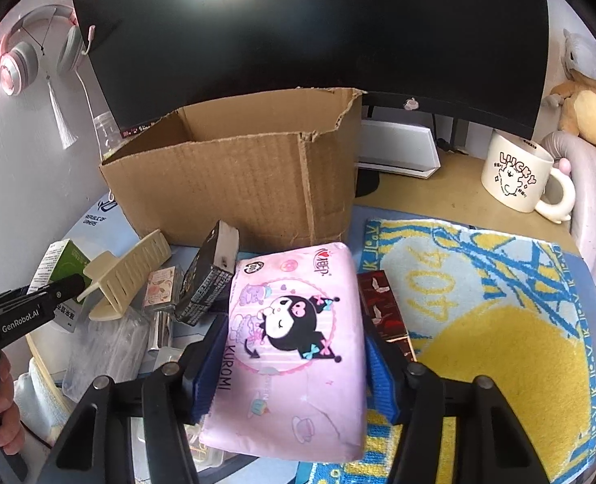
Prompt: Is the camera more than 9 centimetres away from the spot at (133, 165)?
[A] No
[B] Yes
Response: B

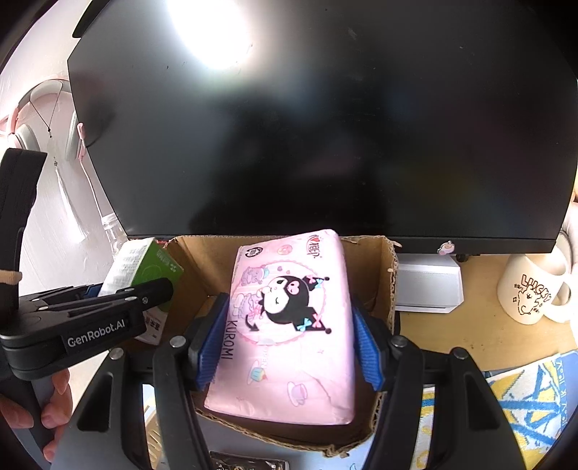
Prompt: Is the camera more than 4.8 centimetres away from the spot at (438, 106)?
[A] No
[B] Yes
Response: B

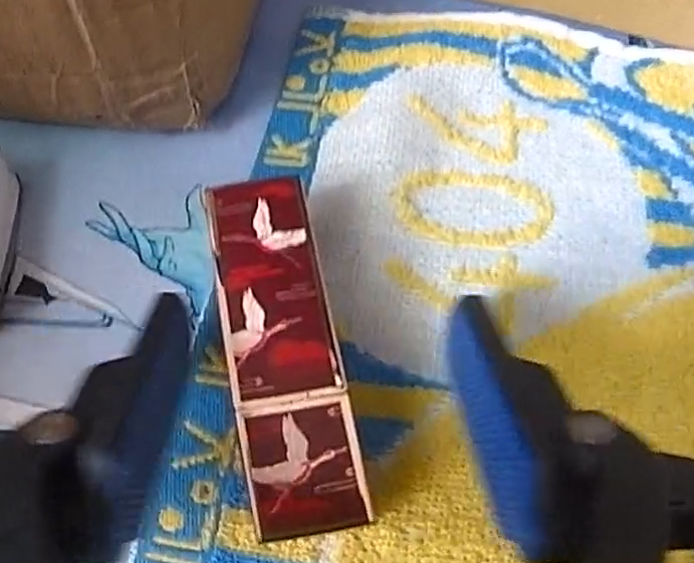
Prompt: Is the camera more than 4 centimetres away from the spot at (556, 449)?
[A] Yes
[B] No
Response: A

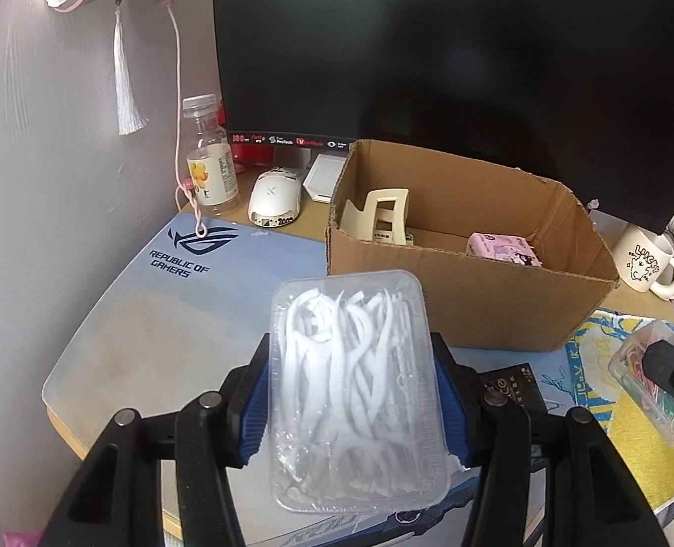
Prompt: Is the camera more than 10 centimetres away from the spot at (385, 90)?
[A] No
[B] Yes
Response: B

